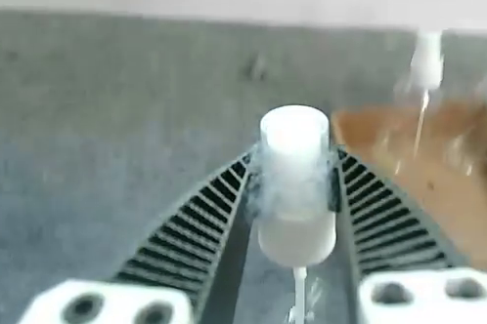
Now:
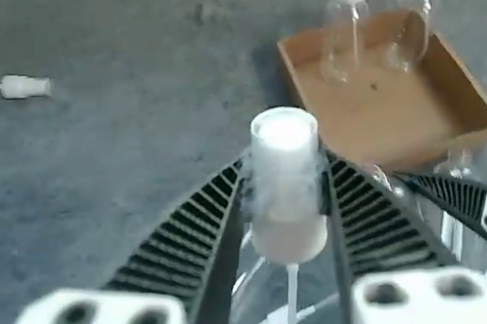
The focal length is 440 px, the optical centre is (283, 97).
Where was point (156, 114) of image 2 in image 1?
[187, 169]
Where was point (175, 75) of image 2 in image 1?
[215, 129]
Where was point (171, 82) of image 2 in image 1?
[209, 136]
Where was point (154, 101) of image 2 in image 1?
[188, 153]
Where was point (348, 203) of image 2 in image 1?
on the gripper
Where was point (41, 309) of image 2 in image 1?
on the gripper
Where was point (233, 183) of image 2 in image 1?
on the gripper
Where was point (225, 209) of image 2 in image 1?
on the gripper
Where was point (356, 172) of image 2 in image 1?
on the gripper
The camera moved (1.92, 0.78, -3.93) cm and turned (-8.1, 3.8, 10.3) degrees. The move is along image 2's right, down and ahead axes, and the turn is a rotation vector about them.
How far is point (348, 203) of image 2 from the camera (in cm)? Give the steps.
Same point in image 1: it moves with the camera, so can't triangulate
Depth by eye: about 10.5 cm
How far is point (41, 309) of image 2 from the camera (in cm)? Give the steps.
Same point in image 1: it moves with the camera, so can't triangulate
Depth by eye: about 7.1 cm
